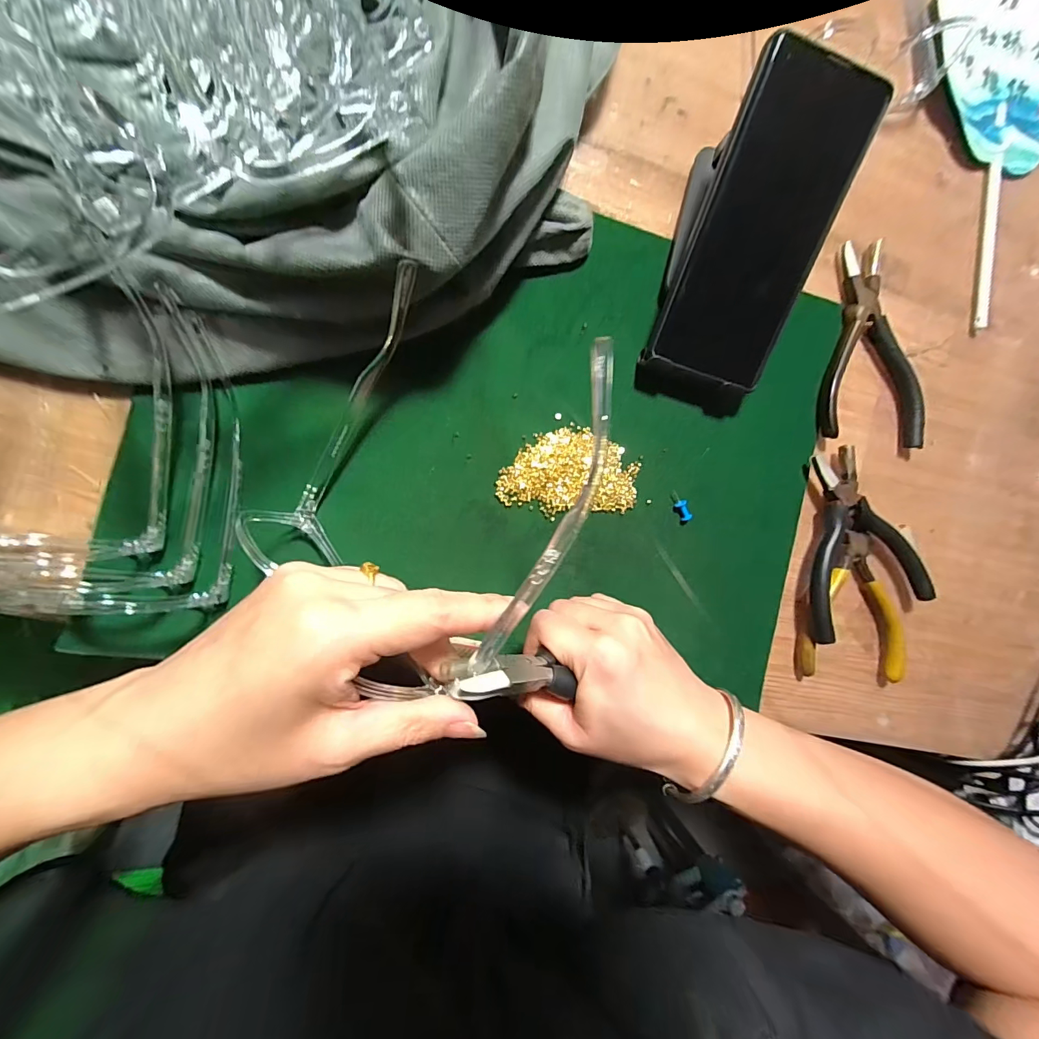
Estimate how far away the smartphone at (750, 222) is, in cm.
25.2
